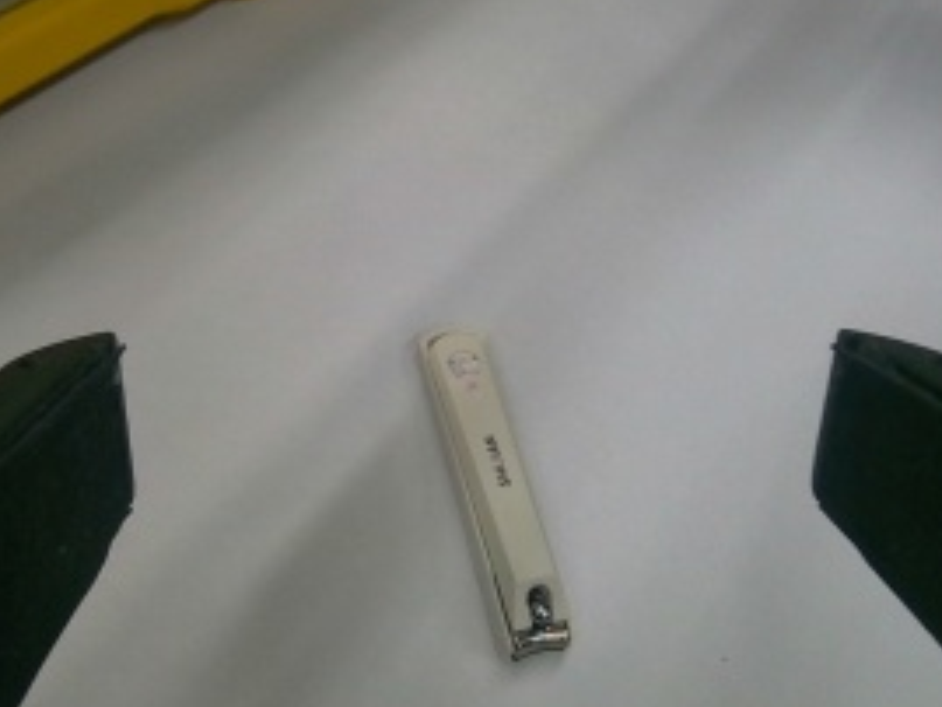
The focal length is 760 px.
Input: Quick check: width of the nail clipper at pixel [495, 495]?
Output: 1.4 cm
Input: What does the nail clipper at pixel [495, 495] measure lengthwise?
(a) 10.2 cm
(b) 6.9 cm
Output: (b)
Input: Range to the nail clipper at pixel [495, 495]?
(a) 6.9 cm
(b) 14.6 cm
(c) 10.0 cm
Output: (b)
